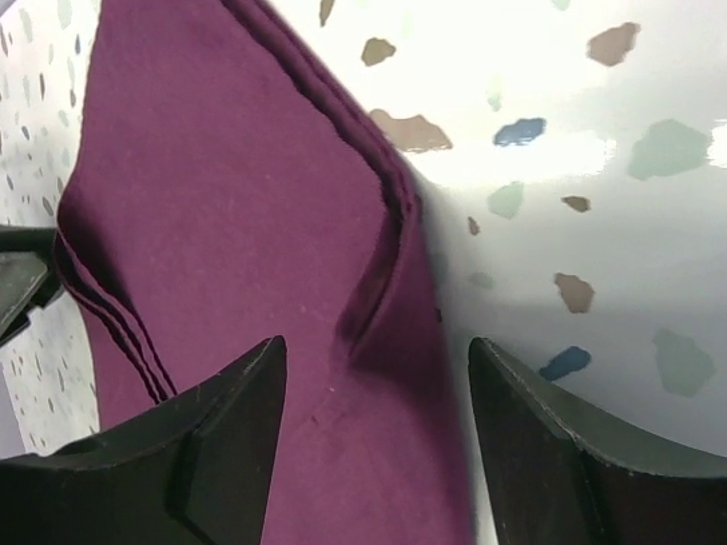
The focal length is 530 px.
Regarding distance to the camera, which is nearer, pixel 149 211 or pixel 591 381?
pixel 591 381

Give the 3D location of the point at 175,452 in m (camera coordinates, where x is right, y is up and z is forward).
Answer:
(-0.026, -0.025, 0.073)

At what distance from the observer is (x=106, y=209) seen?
30.6cm

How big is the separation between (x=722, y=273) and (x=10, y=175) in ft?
1.714

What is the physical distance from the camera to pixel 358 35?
15.6 cm

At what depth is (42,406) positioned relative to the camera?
59.3 cm

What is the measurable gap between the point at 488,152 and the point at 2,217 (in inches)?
21.05

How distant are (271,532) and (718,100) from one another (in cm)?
24.1

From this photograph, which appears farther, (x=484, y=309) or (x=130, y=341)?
(x=130, y=341)

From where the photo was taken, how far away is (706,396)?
0.110 m

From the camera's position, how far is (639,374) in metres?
0.119

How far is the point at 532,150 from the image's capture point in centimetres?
12.7

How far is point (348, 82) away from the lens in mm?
164

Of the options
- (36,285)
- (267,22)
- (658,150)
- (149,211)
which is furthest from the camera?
(36,285)

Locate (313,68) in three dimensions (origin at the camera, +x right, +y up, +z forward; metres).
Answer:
(-0.016, 0.064, 0.168)

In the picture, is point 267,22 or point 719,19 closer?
point 719,19

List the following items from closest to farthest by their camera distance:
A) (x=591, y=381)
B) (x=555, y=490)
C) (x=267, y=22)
(x=555, y=490) < (x=591, y=381) < (x=267, y=22)

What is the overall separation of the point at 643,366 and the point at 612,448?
53 mm

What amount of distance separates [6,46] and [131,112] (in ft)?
0.692

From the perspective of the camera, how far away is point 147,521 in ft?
0.207

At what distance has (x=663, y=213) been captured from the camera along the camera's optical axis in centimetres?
10.9

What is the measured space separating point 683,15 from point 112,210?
0.936 ft

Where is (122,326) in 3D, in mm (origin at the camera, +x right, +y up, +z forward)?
(-147, -33, 324)
